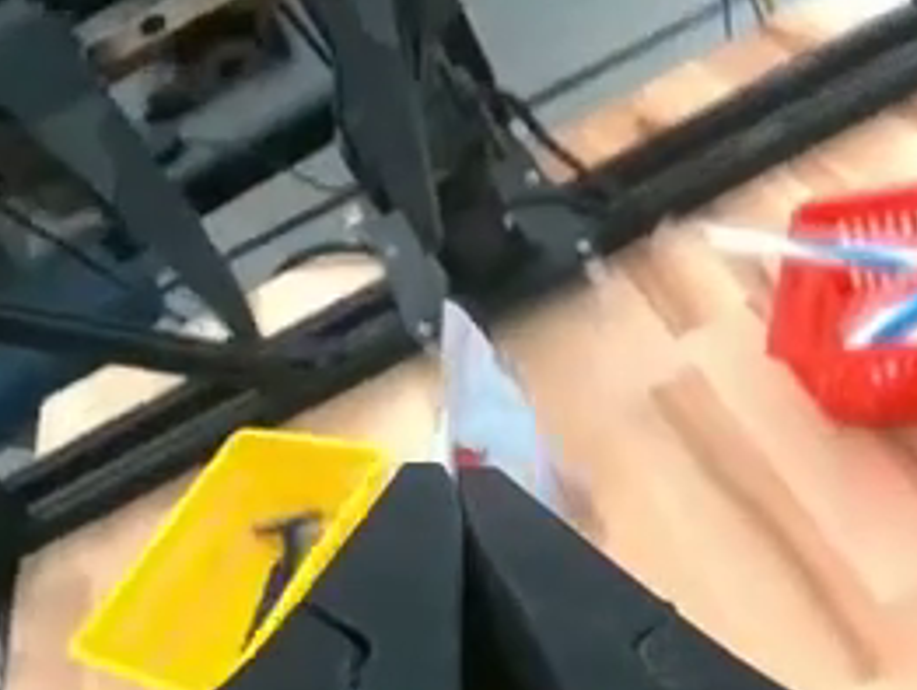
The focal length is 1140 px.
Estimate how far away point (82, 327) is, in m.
0.670
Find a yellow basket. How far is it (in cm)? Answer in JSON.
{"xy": [162, 639], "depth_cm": 57.7}
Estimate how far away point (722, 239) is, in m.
0.531
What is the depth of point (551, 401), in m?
0.616
